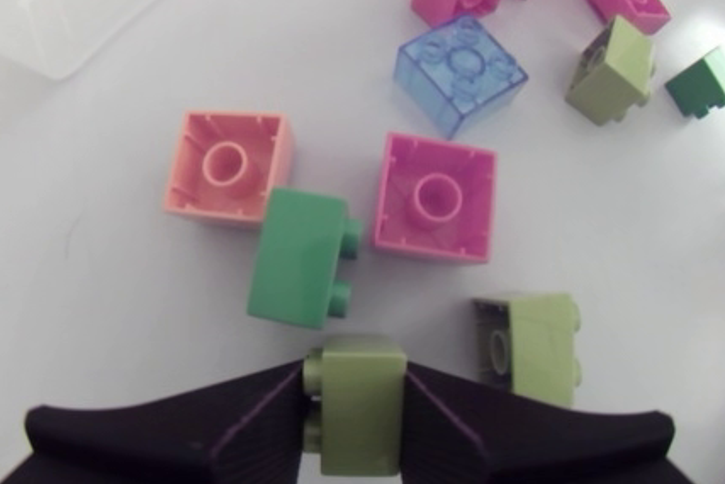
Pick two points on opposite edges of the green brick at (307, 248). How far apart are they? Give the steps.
Real size ≈ 3.0 cm
Edges: (294, 323), (317, 196)
Size in the image = sqrt((317 - 294)^2 + (323 - 196)^2) = 129 px
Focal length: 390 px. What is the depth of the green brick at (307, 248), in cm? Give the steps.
Depth = focal length * real size / size in the image = 390 * 3.0 / 129 = 9.1 cm
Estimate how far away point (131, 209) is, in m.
0.123
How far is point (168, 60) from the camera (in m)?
0.126
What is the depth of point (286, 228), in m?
0.090
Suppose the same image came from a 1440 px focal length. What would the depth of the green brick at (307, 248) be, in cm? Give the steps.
Depth = focal length * real size / size in the image = 1440 * 3.0 / 129 = 33.5 cm
